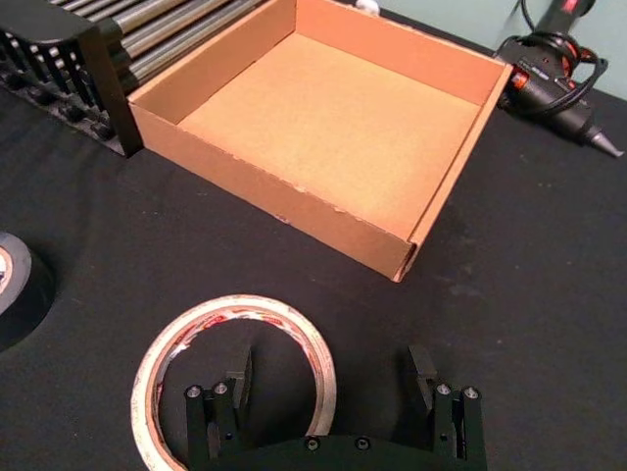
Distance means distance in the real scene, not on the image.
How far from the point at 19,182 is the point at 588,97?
454 mm

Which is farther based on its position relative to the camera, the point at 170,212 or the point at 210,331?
the point at 170,212

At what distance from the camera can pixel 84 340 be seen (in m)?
0.193

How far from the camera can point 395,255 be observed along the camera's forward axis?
207mm

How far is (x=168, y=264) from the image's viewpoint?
0.720 feet

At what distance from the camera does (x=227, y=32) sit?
0.938ft

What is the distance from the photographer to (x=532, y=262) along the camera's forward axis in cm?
23.7

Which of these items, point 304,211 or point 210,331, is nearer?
point 210,331

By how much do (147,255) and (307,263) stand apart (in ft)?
0.303

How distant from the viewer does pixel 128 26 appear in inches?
8.65

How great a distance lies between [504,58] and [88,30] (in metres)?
0.285

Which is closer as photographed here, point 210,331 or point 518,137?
point 210,331

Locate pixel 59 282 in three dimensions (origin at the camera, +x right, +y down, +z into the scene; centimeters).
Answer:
(-14.0, 2.2, 20.9)

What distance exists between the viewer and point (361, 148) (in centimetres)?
28.2

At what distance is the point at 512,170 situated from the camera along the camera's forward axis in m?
0.282

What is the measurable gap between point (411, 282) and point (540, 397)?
0.280 feet

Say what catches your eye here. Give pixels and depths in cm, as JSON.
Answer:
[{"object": "white tape", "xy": [146, 387], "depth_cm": 17.7}]

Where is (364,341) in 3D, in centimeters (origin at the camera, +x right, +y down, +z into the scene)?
(2.6, 5.3, 20.2)
